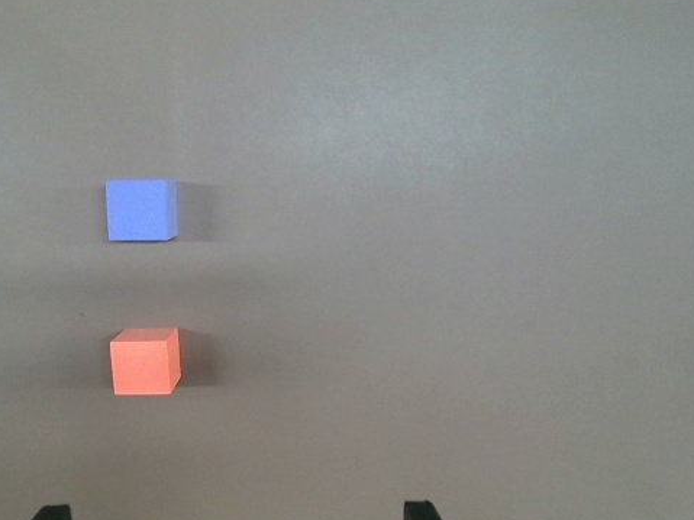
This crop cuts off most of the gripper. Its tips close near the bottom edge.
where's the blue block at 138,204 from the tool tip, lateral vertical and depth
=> left 12.3 cm, up 11.6 cm, forward 41.4 cm
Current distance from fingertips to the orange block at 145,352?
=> around 45.0 cm
